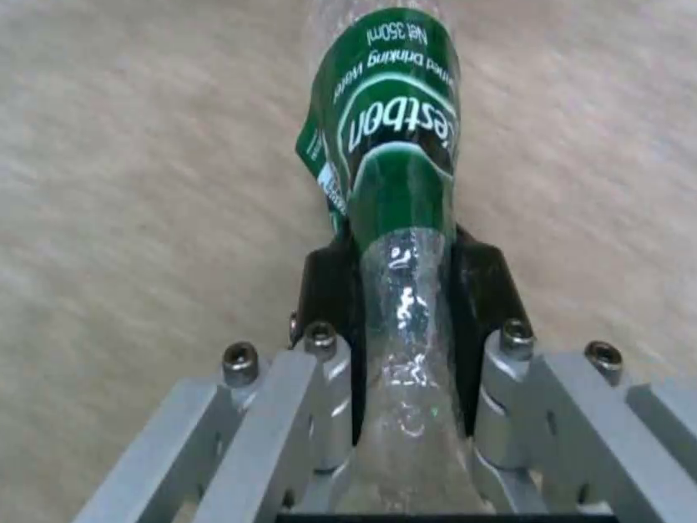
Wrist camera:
[INFO] camera range to the surface at 553,96 (cm): 18.5
[INFO] the surface at 587,475 camera distance (cm): 6.5
[INFO] shallower of the surface at 305,373 and the surface at 232,156: surface at 305,373
[INFO] estimated depth of the surface at 234,205 (cm): 16.6
[INFO] true distance the surface at 232,156 to the surface at 672,142 (cm): 19.4
[INFO] camera range to the surface at 20,184 (cm): 16.0
[INFO] the surface at 672,142 distance to camera (cm): 17.8
[INFO] measured distance the surface at 553,96 to the surface at 305,373 (cm): 16.6
